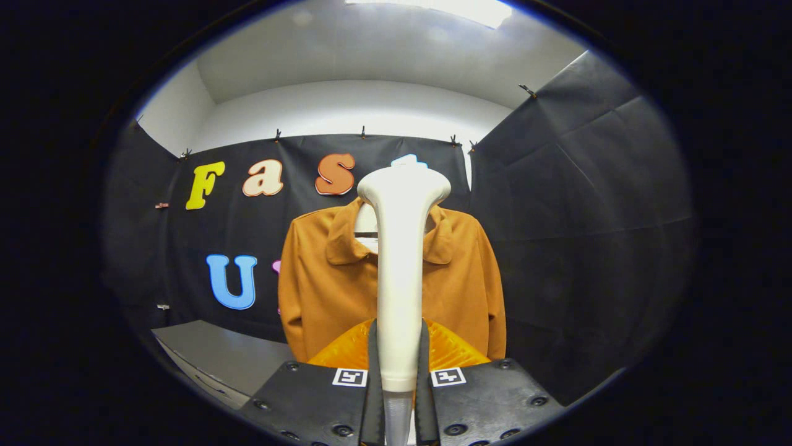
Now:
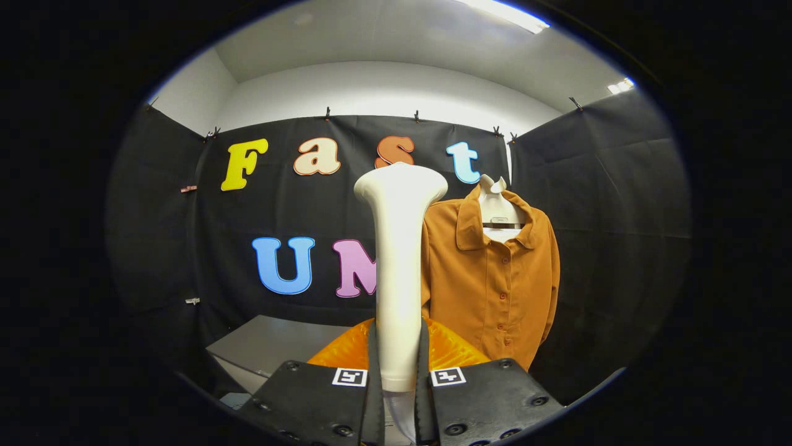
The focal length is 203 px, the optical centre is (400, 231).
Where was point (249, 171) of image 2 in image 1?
[207, 192]
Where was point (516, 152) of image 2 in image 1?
[476, 161]
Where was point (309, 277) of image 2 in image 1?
[253, 294]
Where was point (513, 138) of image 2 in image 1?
[473, 146]
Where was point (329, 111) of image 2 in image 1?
[279, 133]
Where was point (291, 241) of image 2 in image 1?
[237, 259]
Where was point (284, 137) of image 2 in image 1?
[239, 159]
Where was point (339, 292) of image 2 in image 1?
[279, 312]
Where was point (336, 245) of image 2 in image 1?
[275, 264]
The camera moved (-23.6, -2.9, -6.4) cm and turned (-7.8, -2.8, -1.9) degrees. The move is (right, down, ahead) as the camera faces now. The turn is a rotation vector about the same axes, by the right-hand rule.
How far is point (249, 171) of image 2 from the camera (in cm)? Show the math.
In image 1: (207, 192)
Lens distortion: too large to triangulate
Depth ≈ 78.2 cm
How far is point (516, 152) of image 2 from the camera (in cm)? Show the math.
In image 1: (476, 161)
Lens distortion: too large to triangulate
Depth ≈ 110.6 cm
